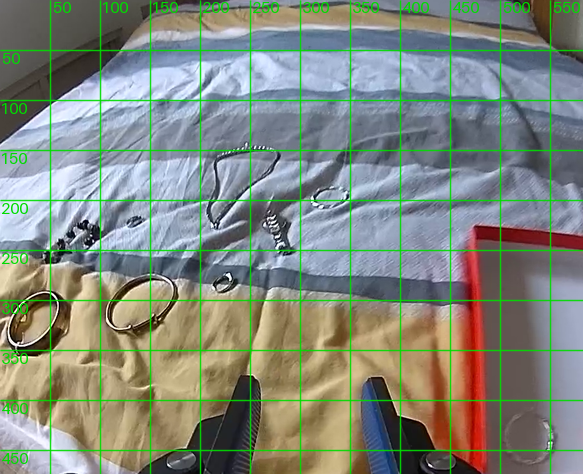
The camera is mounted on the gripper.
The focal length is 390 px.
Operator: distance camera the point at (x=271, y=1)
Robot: about 139.8 cm
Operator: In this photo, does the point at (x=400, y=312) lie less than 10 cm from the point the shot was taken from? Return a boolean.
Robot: false
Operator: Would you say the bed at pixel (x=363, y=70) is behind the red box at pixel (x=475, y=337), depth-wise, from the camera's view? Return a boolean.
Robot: true
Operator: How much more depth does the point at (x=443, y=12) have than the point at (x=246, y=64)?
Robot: about 34.7 cm
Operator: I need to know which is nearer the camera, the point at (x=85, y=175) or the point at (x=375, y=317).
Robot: the point at (x=375, y=317)
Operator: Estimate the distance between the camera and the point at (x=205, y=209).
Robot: about 42.1 cm
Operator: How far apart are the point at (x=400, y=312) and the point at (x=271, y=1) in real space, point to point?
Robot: about 153.9 cm
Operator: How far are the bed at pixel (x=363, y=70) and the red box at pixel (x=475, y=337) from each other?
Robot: about 66.3 cm
